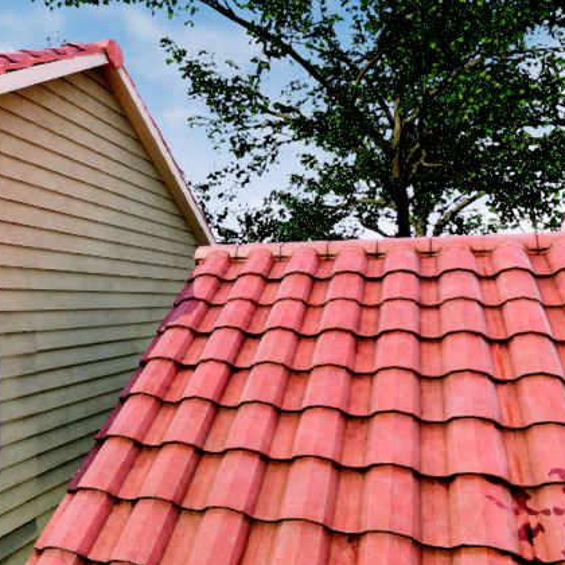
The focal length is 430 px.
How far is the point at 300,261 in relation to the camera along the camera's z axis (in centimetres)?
487

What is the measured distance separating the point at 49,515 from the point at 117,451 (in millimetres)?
2926

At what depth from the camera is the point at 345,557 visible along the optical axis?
2.60 metres

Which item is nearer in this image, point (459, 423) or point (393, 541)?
point (393, 541)

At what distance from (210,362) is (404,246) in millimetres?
2418

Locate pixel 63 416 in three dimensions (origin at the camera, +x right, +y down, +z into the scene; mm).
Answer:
(-2847, 1758, 5614)

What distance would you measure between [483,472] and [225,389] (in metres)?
2.12

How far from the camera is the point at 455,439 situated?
9.67ft

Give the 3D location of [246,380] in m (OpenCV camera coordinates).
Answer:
(-0.32, 0.88, 3.83)

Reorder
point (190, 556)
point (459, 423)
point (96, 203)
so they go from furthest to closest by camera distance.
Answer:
point (96, 203) > point (459, 423) > point (190, 556)

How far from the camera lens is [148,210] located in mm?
7488

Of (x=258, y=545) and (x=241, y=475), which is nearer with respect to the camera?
(x=258, y=545)

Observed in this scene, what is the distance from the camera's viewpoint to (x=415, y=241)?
471 cm

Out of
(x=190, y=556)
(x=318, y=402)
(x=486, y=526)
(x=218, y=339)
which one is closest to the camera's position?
(x=486, y=526)

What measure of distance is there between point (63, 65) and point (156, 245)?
9.97ft

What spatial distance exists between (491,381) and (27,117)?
5707 mm

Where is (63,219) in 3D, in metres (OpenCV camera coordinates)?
(-2.84, -0.80, 5.72)

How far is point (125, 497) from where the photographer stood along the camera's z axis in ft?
10.5

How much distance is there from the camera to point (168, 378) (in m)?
3.98

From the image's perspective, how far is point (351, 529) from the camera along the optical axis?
8.85 feet

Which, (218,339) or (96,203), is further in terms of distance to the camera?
(96,203)

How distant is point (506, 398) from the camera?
317 cm

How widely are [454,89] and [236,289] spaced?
1449cm
